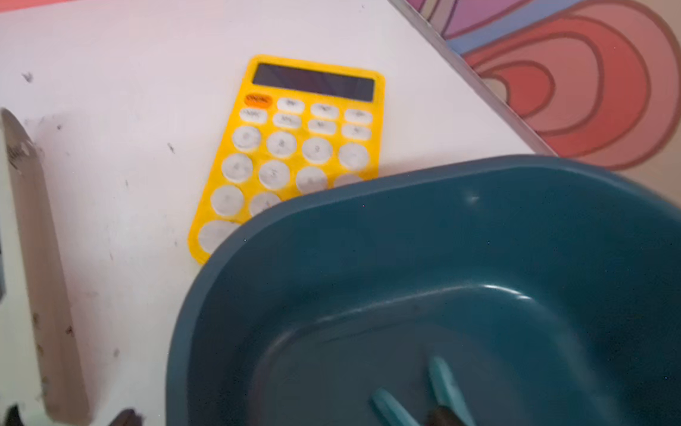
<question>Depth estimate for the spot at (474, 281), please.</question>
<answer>The spot at (474, 281) has a depth from the camera of 18.9cm.</answer>
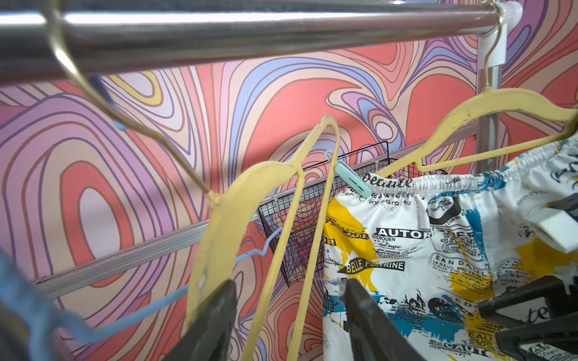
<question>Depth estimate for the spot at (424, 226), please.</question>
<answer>The spot at (424, 226) has a depth from the camera of 26.8cm.</answer>
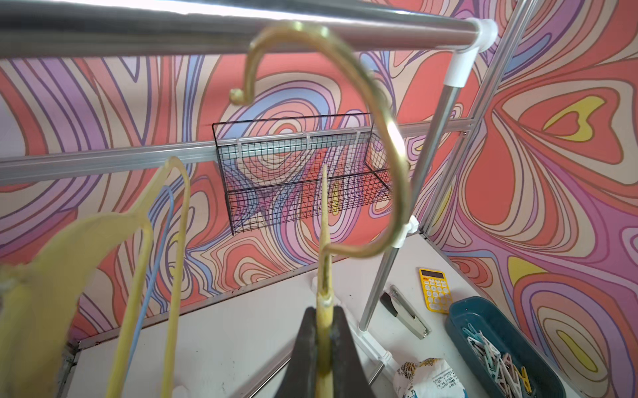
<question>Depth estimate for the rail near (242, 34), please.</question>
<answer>The rail near (242, 34) has a depth from the camera of 9.4cm.</answer>
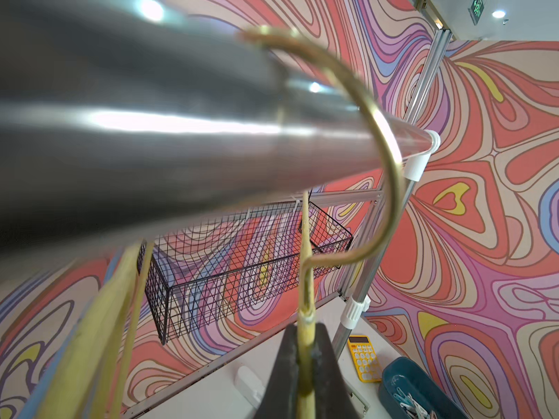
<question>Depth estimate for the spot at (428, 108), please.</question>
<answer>The spot at (428, 108) has a depth from the camera of 71.3cm.</answer>
